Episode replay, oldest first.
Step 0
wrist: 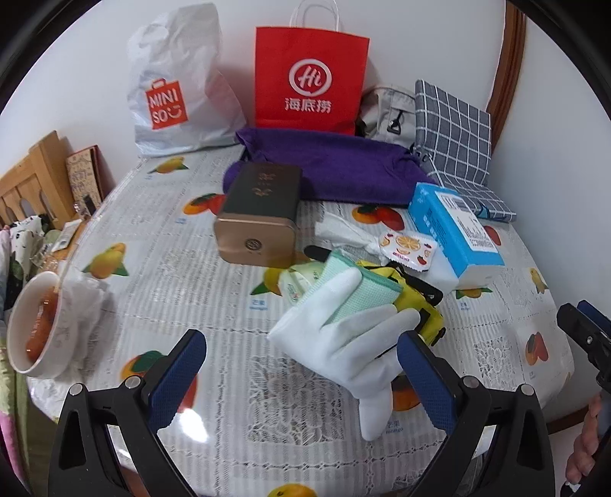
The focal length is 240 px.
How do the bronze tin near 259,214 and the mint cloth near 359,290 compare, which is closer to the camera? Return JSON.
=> {"answer": "mint cloth"}
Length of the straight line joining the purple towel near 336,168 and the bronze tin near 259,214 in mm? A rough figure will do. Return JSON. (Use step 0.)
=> {"answer_mm": 250}
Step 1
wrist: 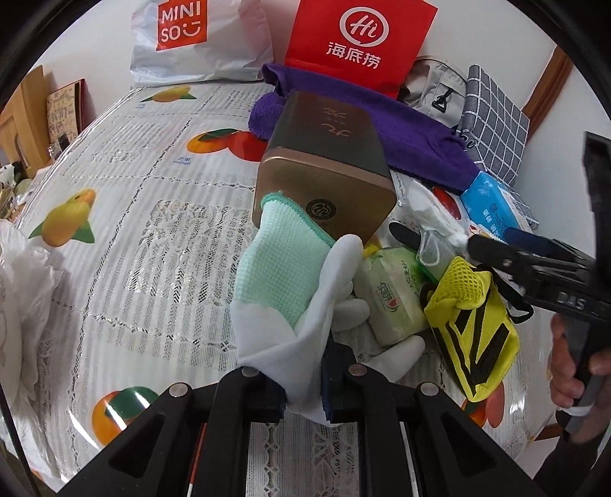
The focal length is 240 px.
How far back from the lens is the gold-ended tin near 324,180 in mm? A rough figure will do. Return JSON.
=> {"answer_mm": 117}
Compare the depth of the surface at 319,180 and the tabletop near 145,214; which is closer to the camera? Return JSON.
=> {"answer": "surface at 319,180"}
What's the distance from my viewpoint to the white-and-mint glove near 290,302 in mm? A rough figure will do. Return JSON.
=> {"answer_mm": 94}
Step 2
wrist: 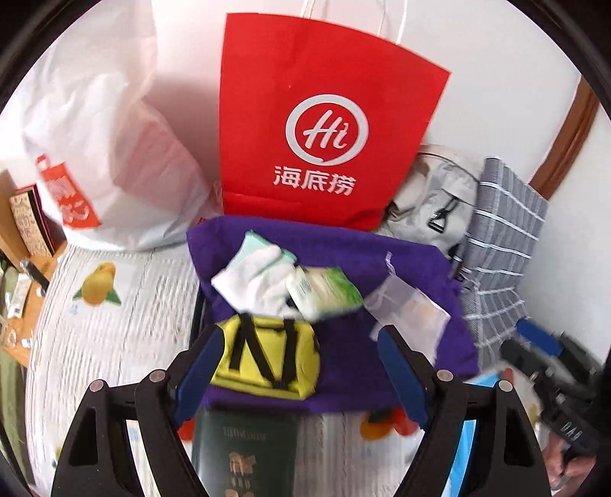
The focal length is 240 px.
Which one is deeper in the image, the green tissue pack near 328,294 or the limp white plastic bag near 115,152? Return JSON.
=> {"answer": "green tissue pack"}
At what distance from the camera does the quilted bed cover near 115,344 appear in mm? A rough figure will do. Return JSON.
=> {"answer_mm": 190}
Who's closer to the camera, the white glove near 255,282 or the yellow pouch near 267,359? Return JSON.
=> {"answer": "yellow pouch"}
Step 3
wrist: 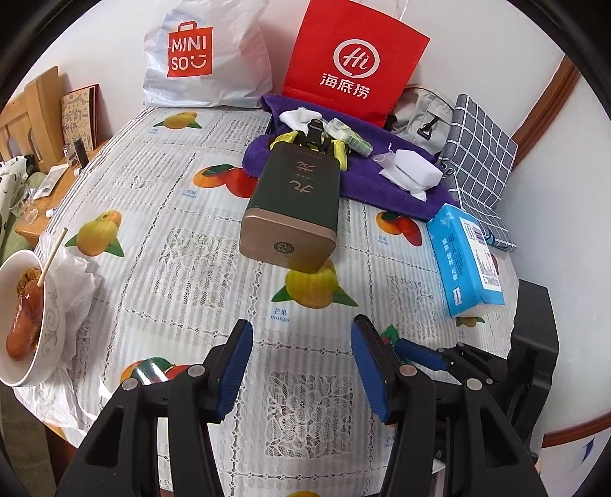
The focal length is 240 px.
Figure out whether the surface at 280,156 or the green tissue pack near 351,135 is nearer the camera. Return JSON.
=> {"answer": "surface at 280,156"}
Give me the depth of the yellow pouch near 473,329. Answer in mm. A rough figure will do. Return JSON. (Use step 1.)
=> {"answer_mm": 127}
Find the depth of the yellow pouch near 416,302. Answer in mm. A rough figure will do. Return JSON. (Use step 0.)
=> {"answer_mm": 191}
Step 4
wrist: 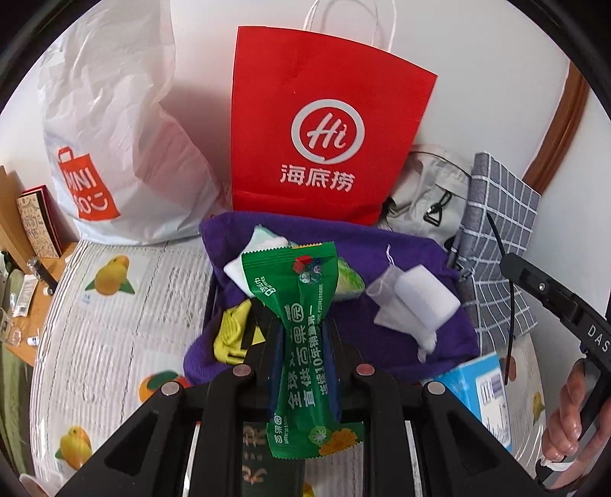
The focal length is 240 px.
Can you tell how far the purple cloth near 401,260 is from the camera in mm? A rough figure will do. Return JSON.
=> {"answer_mm": 343}
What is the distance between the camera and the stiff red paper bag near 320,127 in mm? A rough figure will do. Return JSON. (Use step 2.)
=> {"answer_mm": 206}
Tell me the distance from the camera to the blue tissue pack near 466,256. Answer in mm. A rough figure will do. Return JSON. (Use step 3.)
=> {"answer_mm": 249}
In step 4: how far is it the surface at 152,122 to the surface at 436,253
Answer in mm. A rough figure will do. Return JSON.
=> {"answer_mm": 411}
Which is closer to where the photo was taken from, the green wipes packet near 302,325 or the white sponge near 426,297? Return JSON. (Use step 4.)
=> {"answer": "green wipes packet"}
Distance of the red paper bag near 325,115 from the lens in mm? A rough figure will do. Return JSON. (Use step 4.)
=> {"answer_mm": 219}
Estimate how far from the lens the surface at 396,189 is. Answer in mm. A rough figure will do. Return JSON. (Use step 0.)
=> {"answer_mm": 323}
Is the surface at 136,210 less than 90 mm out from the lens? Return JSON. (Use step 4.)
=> {"answer": false}
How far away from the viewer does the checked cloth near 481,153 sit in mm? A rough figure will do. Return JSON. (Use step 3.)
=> {"answer_mm": 369}
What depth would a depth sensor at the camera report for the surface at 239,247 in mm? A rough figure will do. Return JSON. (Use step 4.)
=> {"answer_mm": 292}
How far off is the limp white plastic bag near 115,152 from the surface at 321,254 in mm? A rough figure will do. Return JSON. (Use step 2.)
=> {"answer_mm": 261}
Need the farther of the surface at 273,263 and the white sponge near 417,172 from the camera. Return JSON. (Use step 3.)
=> {"answer": "white sponge near 417,172"}
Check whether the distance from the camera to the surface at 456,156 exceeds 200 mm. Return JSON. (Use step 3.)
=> {"answer": true}
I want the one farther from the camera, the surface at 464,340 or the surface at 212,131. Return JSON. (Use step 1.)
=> {"answer": "surface at 212,131"}
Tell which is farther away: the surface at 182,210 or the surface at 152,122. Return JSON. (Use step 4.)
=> {"answer": "surface at 182,210"}
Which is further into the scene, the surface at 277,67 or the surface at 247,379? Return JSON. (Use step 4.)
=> {"answer": "surface at 277,67"}
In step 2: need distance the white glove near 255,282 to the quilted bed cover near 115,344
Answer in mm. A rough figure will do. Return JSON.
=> {"answer_mm": 182}
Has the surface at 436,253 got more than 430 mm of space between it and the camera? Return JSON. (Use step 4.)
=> {"answer": false}
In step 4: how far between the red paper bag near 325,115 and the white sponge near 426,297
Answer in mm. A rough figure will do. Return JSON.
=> {"answer_mm": 241}
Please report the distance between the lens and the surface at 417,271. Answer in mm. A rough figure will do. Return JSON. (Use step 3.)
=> {"answer_mm": 286}
